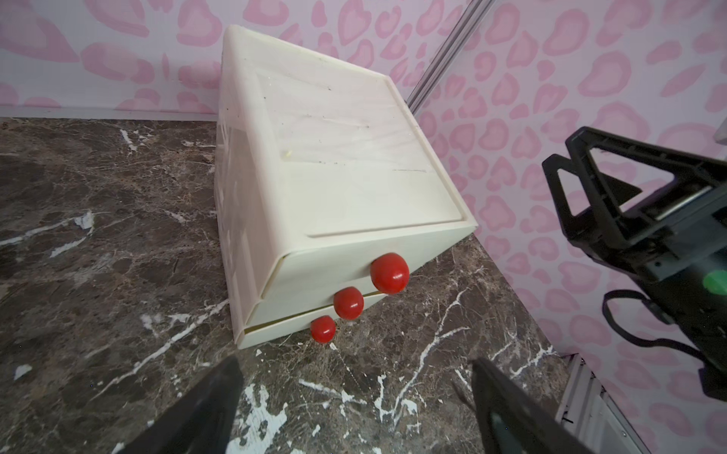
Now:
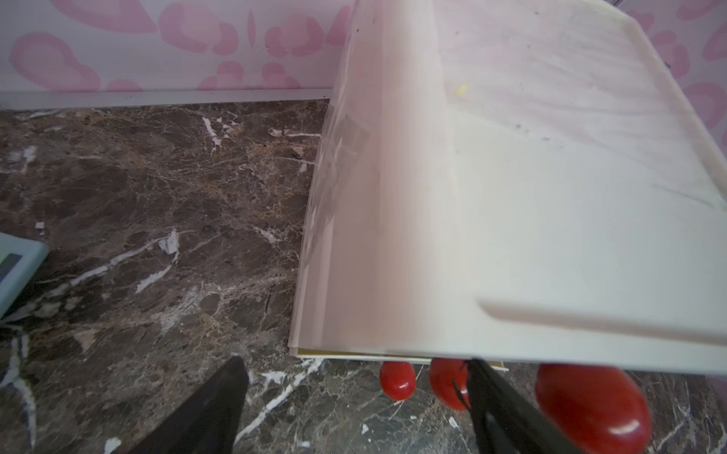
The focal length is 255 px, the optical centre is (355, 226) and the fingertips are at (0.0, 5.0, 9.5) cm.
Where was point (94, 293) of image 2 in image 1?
[8, 257]
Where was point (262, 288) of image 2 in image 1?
[171, 255]
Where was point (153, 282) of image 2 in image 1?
[68, 249]
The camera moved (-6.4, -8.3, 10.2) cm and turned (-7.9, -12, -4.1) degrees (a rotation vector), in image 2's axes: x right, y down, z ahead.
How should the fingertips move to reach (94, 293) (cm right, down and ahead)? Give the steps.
Match in image 1: (8, 257)
Lens distortion: small
Corrected for the turn = (8, 257) rotated by (7.9, 12, 4.1) degrees = (128, 201)
Parallax in y = 201 - 293 = -92 px
Pixels from centre = 201 - 226 = -25 px
Depth = (focal length * move down - pixels from centre * move ahead) / parallax = (255 * (-8.3) - (-25) * 10.2) / (-92) = (-2116.5 - (-255)) / (-92) = -1861.5 / (-92) = 20.2 cm
Right of the camera: about -20.7 cm
Down from the camera: about 5.0 cm
Offset = (right, down, depth) - fingertips = (-20.7, 5.0, 20.2) - (0.0, 5.0, 9.5) = (-20.7, 0.0, 10.7) cm
Between the fingers? no
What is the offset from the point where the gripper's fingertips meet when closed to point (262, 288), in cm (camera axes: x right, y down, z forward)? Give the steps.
Match in image 1: (171, 255)
Lens distortion: small
Corrected for the turn = (171, 255) rotated by (7.9, 12, 4.1) degrees = (243, 208)
Parallax in y = 208 - 288 = -80 px
Pixels from centre = 208 - 226 = -18 px
Depth = (focal length * move down - pixels from centre * move ahead) / parallax = (255 * (-8.3) - (-18) * 10.2) / (-80) = (-2116.5 - (-183.6)) / (-80) = -1932.9 / (-80) = 24.2 cm
Right of the camera: about -8.8 cm
Down from the camera: about 5.5 cm
Offset = (right, down, depth) - fingertips = (-8.8, 5.5, 24.2) - (0.0, 5.0, 9.5) = (-8.8, 0.5, 14.7) cm
Between the fingers? no
